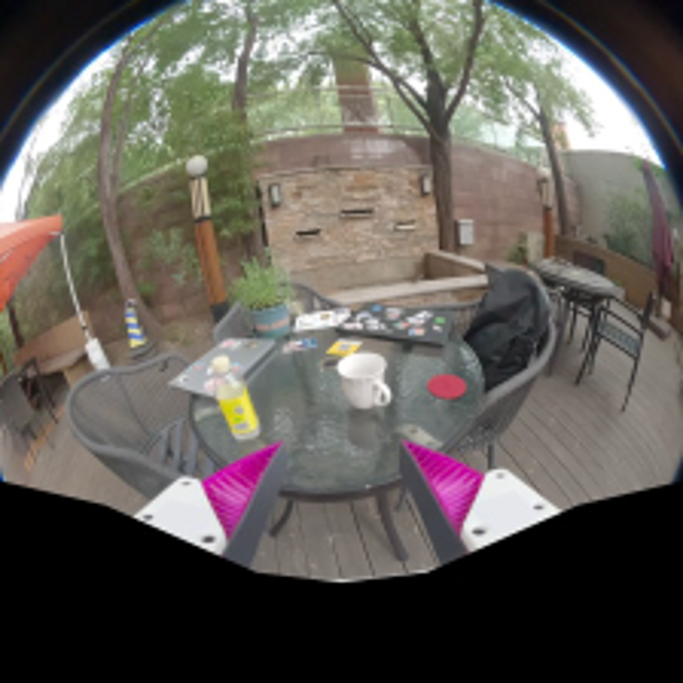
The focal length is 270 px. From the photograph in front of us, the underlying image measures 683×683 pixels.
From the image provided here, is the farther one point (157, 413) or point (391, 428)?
point (157, 413)

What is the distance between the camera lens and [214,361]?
1.472 feet

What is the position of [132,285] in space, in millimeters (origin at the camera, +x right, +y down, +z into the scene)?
(-2848, -743, 2684)

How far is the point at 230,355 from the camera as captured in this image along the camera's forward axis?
79.0 cm

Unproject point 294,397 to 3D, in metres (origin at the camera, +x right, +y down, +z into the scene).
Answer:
(-0.115, 0.136, 0.610)

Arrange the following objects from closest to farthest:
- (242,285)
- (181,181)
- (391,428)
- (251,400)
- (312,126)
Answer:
1. (391,428)
2. (251,400)
3. (242,285)
4. (181,181)
5. (312,126)

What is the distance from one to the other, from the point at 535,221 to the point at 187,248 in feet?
21.410

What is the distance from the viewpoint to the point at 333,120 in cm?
295.7

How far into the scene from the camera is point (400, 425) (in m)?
0.497

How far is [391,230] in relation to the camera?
373.9 cm

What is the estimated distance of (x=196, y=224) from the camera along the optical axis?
7.429 ft

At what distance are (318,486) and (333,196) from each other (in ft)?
12.232

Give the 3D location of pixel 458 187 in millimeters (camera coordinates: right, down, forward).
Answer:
(2020, -2663, 3766)

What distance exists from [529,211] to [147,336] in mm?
7473

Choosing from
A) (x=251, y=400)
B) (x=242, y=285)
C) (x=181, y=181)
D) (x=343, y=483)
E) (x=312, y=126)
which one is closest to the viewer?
(x=343, y=483)

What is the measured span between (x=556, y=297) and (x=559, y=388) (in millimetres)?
724

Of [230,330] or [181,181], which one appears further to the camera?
[181,181]

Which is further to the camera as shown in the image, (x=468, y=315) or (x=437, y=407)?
(x=468, y=315)

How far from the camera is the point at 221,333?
1.127 metres

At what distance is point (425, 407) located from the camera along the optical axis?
533 mm

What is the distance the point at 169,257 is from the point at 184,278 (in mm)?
329

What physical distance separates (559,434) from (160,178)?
4629 millimetres

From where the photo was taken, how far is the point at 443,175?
10.947ft
